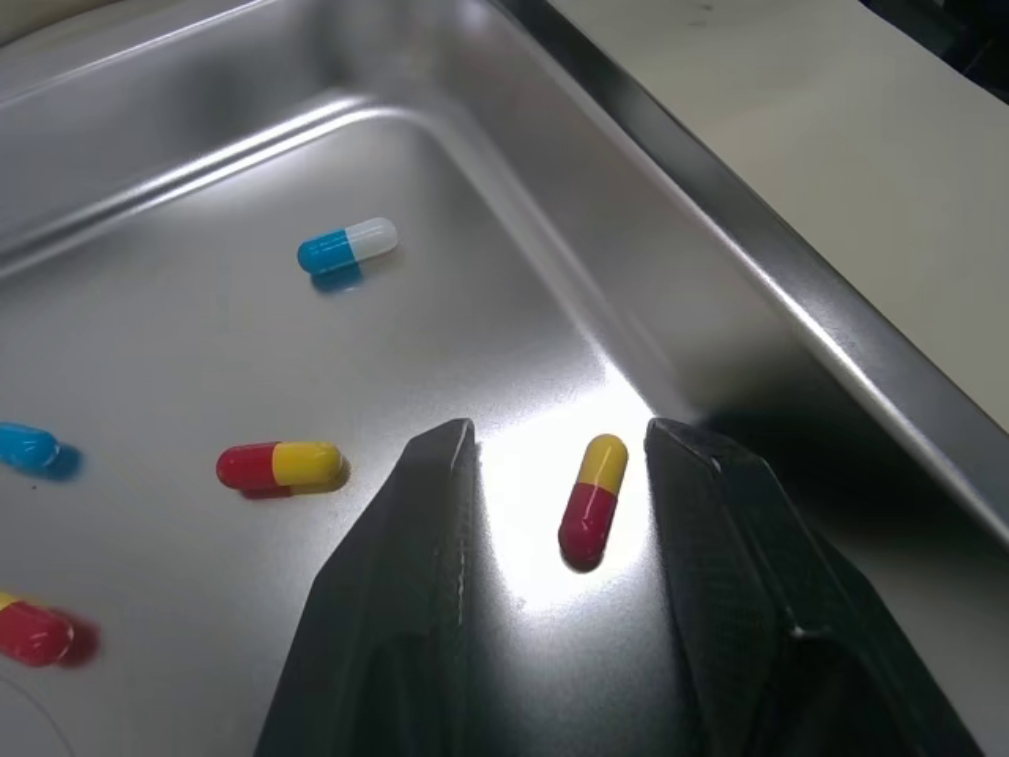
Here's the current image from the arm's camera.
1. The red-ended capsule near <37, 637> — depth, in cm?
9.2
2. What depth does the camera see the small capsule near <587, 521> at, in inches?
3.7
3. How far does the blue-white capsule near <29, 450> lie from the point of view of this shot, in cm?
10.6
